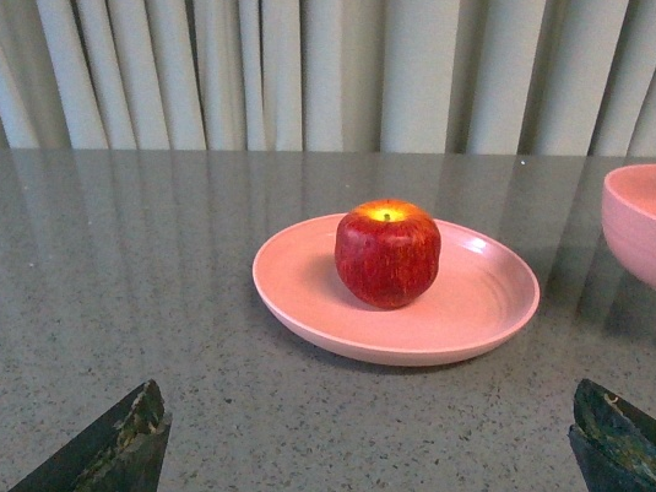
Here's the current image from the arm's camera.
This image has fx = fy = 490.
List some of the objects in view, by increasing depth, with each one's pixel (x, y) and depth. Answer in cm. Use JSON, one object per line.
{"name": "red apple", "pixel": [388, 250], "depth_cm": 30.2}
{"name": "pink plate", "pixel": [482, 293], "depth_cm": 35.5}

